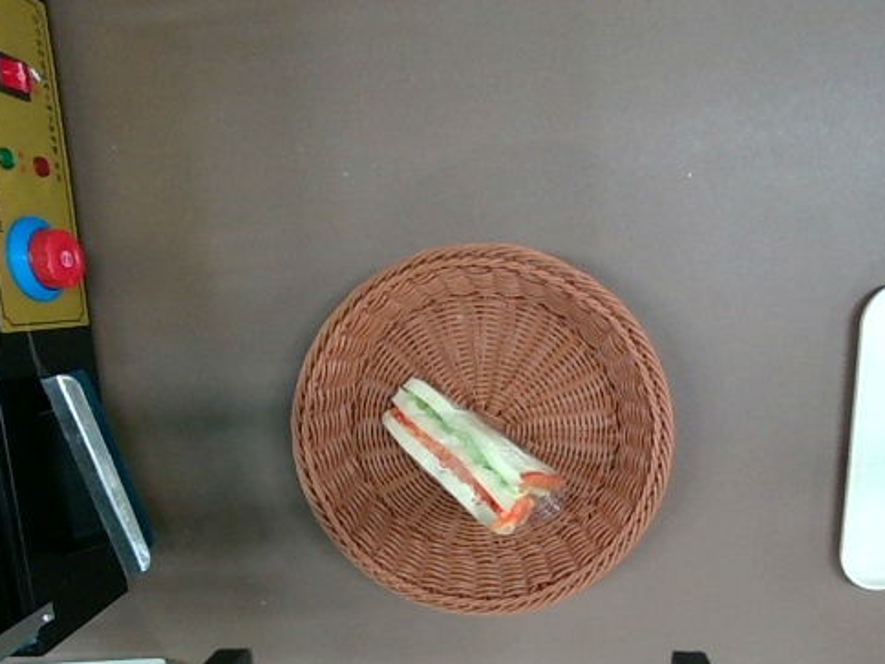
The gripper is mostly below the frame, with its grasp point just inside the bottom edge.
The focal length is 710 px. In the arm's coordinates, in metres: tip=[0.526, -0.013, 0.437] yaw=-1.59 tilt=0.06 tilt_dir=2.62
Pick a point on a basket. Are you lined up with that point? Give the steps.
Basket: at (368, 516)
Spot straight below the gripper: (516, 386)
Offset right in the image ~ -0.125 m
Offset up in the image ~ -0.107 m
Image right, in the arm's axes = (cos(yaw), sin(yaw)) = (cos(-1.59), sin(-1.59)) = (-0.019, -1.000)
Image up, in the arm's axes = (-sin(yaw), cos(yaw)) = (1.000, -0.019)
Move = offset right * image right + offset up * image up = -0.125 * (-0.019, -1.000) + (-0.107) * (1.000, -0.019) = (-0.105, 0.127) m
Goal = tip + move = (0.526, -0.013) + (-0.105, 0.127) = (0.421, 0.114) m
Length of the move = sqrt((-0.105)**2 + 0.127**2) = 0.165 m
Lined up (within 0.02 m)? 0.165 >= 0.02, so no
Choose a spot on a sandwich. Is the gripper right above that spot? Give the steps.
Sandwich: at (474, 454)
Spot straight below the gripper: (516, 386)
Offset right in the image ~ -0.028 m
Offset up in the image ~ -0.037 m
Image right, in the arm's axes = (cos(yaw), sin(yaw)) = (cos(-1.59), sin(-1.59)) = (-0.019, -1.000)
Image up, in the arm's axes = (-sin(yaw), cos(yaw)) = (1.000, -0.019)
Move = offset right * image right + offset up * image up = -0.028 * (-0.019, -1.000) + (-0.037) * (1.000, -0.019) = (-0.036, 0.029) m
Goal = tip + move = (0.526, -0.013) + (-0.036, 0.029) = (0.490, 0.016) m
Length of the move = sqrt((-0.036)**2 + 0.029**2) = 0.046 m
Lined up (within 0.02 m)? 0.046 >= 0.02, so no
